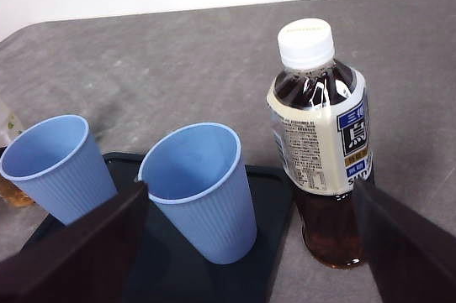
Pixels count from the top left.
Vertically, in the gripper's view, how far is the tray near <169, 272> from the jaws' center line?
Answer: 0.192 metres down
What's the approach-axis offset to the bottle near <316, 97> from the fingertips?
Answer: 0.094 metres
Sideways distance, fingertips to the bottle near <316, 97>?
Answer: 0.037 metres to the right
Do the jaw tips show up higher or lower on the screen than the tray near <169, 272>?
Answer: higher
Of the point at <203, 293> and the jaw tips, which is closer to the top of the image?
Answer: the jaw tips
